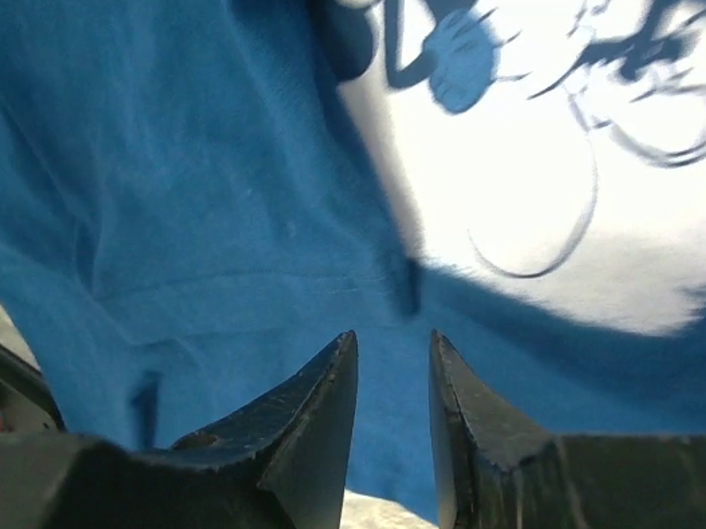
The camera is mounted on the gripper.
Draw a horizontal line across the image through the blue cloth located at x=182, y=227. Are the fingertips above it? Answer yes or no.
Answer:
No
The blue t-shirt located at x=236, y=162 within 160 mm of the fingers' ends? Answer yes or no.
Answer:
Yes
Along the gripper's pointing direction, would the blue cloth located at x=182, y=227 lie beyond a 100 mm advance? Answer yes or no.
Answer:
No
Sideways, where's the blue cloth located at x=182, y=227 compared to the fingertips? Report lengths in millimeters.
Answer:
Left by 82 mm
